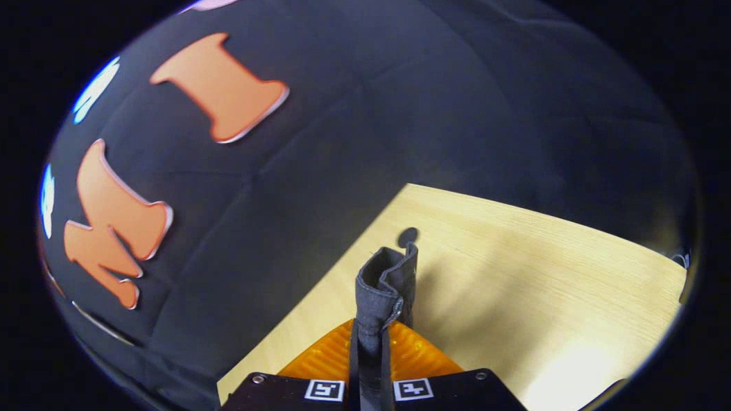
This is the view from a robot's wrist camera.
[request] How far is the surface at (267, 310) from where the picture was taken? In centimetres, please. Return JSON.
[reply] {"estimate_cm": 47.0}
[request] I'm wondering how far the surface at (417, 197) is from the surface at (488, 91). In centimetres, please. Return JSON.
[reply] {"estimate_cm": 35.8}
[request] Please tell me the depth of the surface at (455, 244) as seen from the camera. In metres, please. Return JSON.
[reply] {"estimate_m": 0.357}
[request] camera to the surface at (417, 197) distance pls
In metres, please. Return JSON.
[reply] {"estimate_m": 0.545}
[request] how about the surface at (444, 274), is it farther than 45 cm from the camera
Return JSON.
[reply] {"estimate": false}
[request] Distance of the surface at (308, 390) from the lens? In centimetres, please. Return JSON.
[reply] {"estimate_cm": 5.2}
